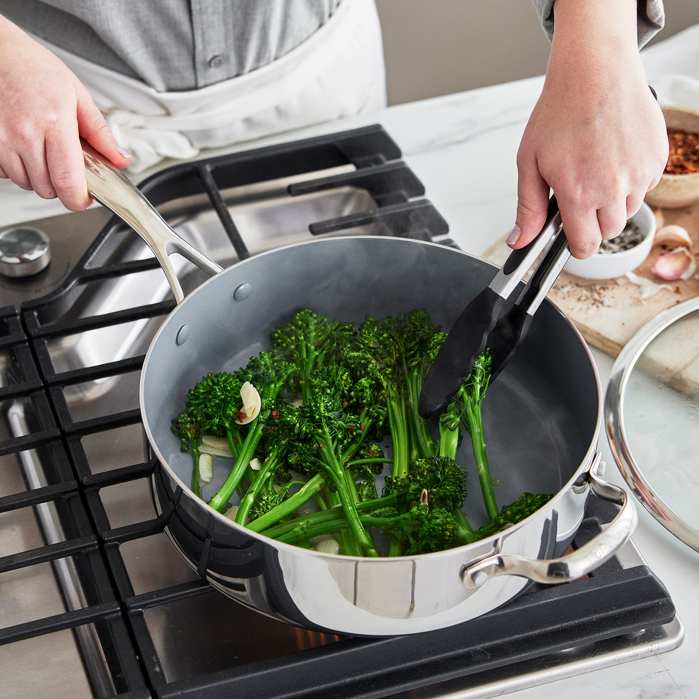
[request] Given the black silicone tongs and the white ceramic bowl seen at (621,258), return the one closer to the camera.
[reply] black silicone tongs
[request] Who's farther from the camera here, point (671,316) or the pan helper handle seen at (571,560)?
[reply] point (671,316)
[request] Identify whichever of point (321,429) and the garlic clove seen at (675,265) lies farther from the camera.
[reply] garlic clove seen at (675,265)
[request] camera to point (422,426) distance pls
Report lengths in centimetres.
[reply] 63.4
